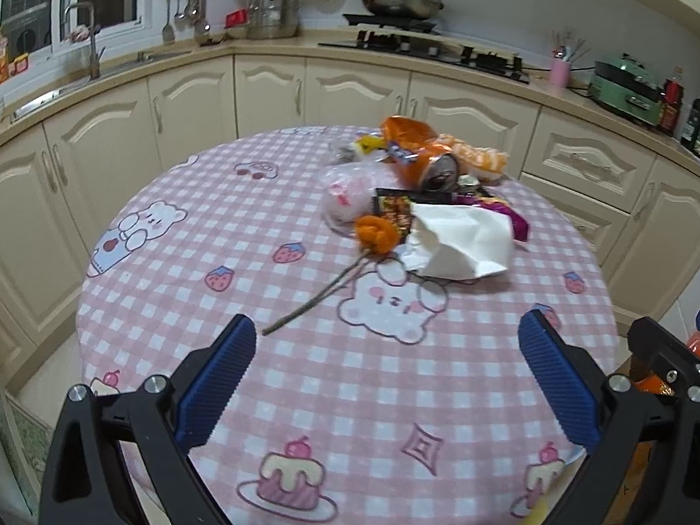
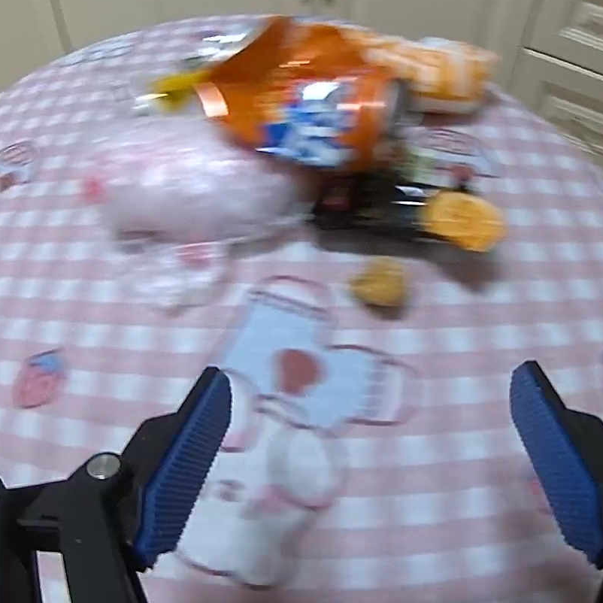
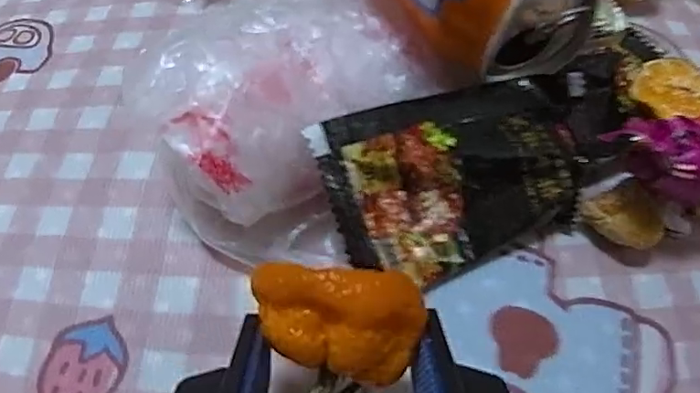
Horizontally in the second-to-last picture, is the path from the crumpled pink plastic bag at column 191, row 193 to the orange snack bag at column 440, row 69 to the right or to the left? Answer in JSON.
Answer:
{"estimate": "right"}
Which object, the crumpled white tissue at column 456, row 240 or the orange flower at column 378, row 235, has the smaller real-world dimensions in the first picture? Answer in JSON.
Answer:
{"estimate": "orange flower"}
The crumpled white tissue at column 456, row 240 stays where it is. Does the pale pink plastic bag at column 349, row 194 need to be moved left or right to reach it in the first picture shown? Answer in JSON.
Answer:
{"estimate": "right"}
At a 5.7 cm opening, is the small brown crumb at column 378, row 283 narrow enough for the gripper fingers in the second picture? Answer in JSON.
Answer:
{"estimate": true}
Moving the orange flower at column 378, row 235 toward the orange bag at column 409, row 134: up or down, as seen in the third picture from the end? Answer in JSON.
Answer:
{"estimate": "up"}
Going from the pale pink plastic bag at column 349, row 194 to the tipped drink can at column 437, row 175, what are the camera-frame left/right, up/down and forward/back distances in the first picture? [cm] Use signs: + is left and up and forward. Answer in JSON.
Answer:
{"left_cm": -8.7, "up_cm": 2.2, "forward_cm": 2.8}
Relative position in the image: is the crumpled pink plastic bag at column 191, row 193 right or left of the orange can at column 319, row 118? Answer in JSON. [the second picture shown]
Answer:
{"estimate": "left"}
